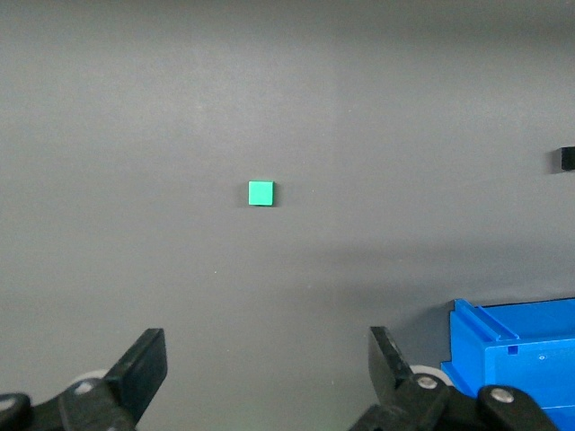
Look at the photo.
I'm curious how wide the green cube is. Give it in cm.
Answer: 3.7 centimetres
Please tell me the depth of the green cube as seen from the camera. Give it in cm.
Answer: 52.9 centimetres
